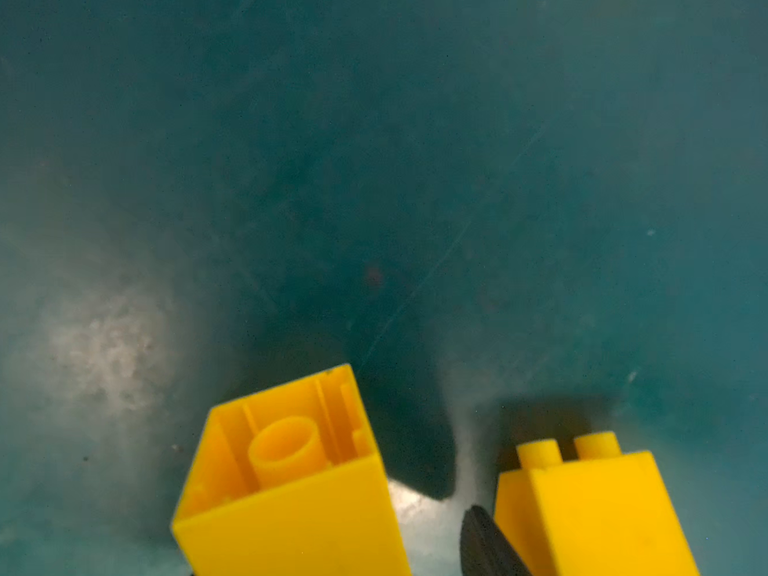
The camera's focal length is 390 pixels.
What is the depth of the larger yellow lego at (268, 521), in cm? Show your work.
Real size ~ 3.1 cm
Edge pixels: (180, 544), (388, 490)
Size in the image = sqrt((388 - 180)**2 + (544 - 490)**2) = 215 px
Depth = focal length * real size / size in the image = 390 * 3.1 / 215 = 5.6 cm
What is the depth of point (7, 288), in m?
0.072
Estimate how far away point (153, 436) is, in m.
0.085
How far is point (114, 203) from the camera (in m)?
0.071
